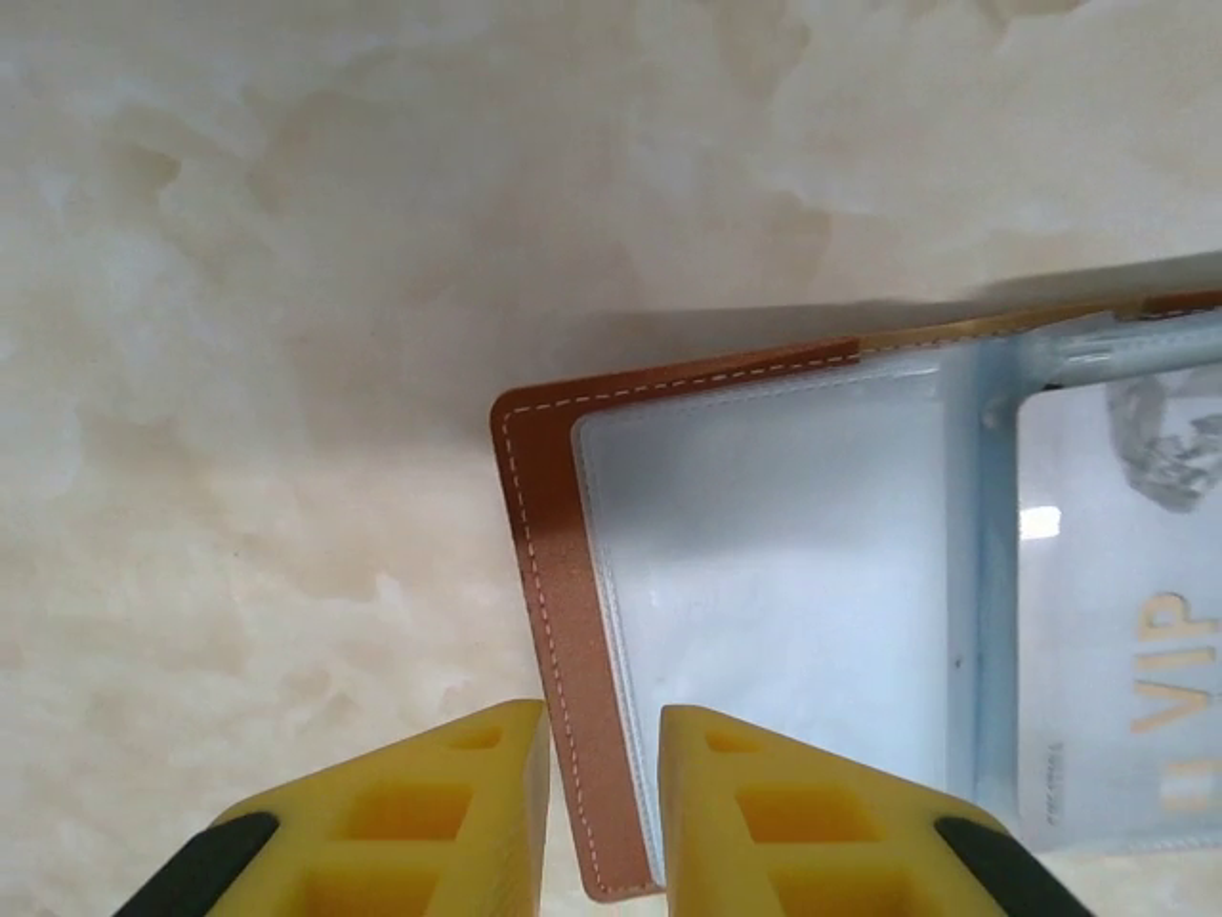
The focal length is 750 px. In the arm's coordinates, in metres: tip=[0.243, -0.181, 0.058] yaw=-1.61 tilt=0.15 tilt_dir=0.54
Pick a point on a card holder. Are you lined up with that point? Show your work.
Card holder: at (550, 633)
Where the gripper would land: (622, 594)
Offset right in the picture: about -0.013 m
Offset up in the picture: about -0.009 m
Picture right, in the arm's axes = (cos(yaw), sin(yaw)) = (cos(-1.61), sin(-1.61)) = (-0.039, -0.999)
Picture up, in the arm's axes = (-sin(yaw), cos(yaw)) = (0.999, -0.039)
Move = offset right * picture right + offset up * picture up = -0.013 * (-0.039, -0.999) + (-0.009) * (0.999, -0.039) = (-0.008, 0.013) m
New position = tip + move = (0.243, -0.181) + (-0.008, 0.013) = (0.235, -0.168) m
Length of the move = sqrt((-0.008)^2 + 0.013^2) = 0.015 m
Lined up (within 0.02 m)? 0.015 < 0.02, so yes
